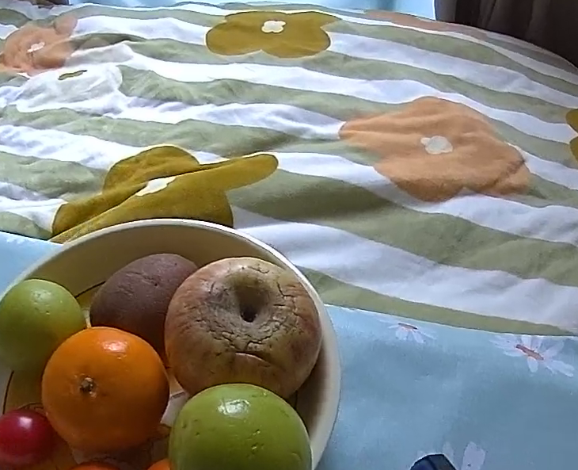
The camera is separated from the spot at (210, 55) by 922 mm.
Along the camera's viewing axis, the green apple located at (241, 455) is 146 mm out.
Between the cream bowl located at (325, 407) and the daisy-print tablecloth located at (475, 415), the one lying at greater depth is the daisy-print tablecloth.
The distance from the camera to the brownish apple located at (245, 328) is 198 mm.
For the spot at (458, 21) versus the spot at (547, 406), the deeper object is the spot at (458, 21).
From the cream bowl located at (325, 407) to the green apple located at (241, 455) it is 66 mm.
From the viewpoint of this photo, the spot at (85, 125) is 786 mm away.
